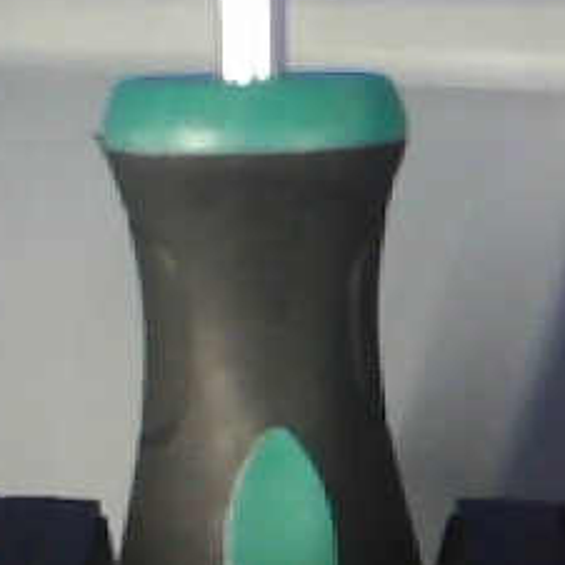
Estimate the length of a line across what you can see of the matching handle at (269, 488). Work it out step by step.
True size: about 2.2 cm
Edge pixels: (133, 492), (401, 486)
Size in the image = sqrt((401 - 133)^2 + (492 - 486)^2) = 268 px
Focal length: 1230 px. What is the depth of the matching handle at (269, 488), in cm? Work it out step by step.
Depth = focal length * true size / size in the image = 1230 * 2.2 / 268 = 10.1 cm
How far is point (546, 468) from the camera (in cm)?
20.6
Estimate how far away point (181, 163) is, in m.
0.095
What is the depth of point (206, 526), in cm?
9.8
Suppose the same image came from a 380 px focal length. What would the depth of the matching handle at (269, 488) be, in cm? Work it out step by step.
Depth = focal length * true size / size in the image = 380 * 2.2 / 268 = 3.1 cm
